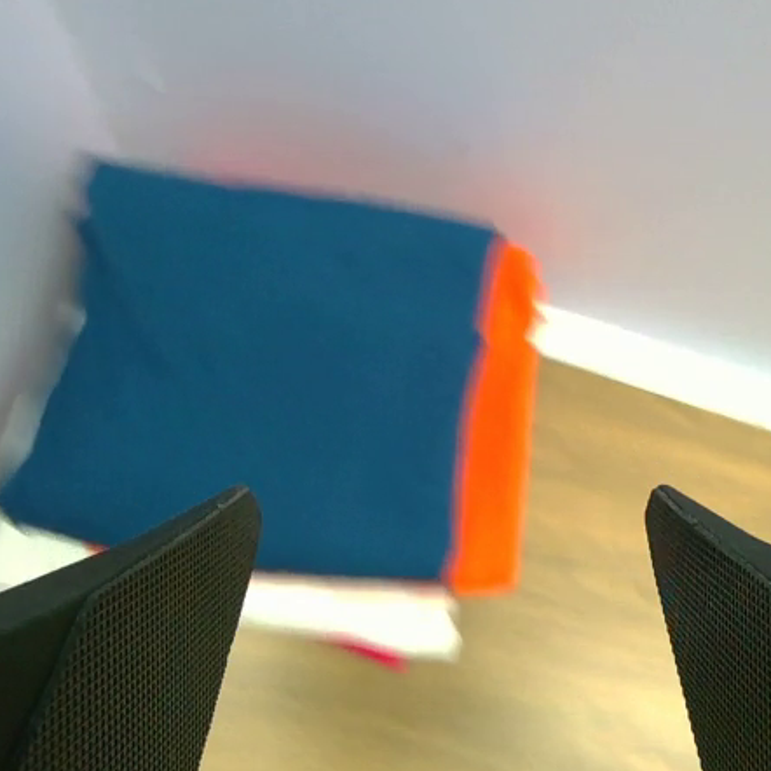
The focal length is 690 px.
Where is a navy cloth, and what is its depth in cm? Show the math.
Location: (276, 342)
Opposite edges: (73, 349), (461, 409)
Size in the image = √((461 − 73)² + (409 − 349)²) = 393 px
True size ≈ 21.8 cm
Depth = focal length × true size ÷ size in the image = 690 × 21.8 ÷ 393 = 38.3 cm
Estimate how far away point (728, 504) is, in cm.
47.2
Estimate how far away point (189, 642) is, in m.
0.11
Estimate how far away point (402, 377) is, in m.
0.38
